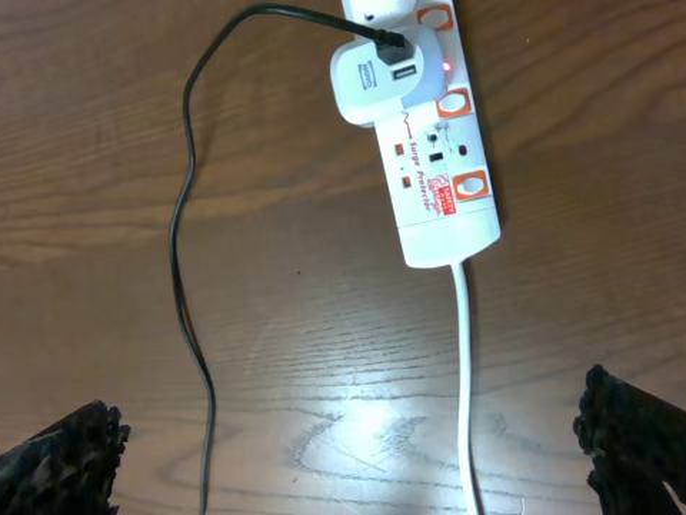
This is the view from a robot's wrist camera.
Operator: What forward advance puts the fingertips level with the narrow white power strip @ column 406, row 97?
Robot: 0.216 meters from the fingertips.
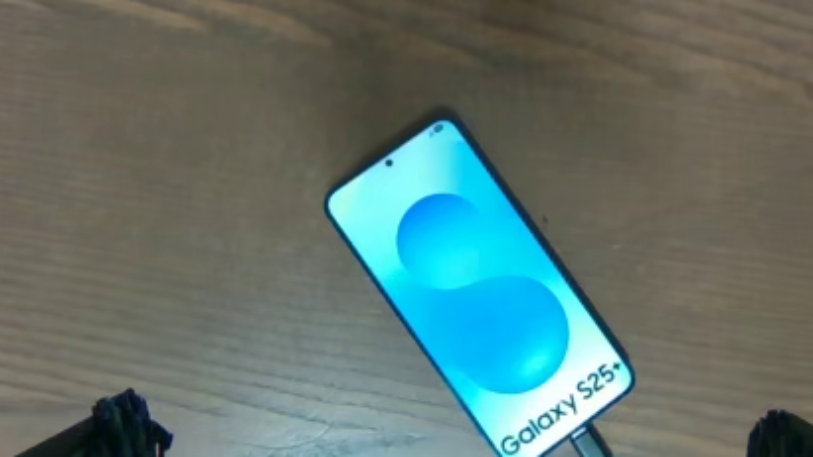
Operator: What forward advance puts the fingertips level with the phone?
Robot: 0.186 meters from the fingertips.
